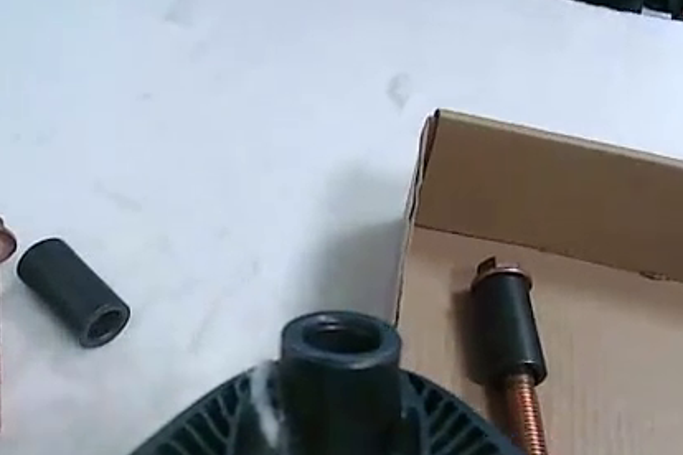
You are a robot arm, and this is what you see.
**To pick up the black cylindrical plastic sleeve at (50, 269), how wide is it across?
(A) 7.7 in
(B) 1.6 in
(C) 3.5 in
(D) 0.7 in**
D

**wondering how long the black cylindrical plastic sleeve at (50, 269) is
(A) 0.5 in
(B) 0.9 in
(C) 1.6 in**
C

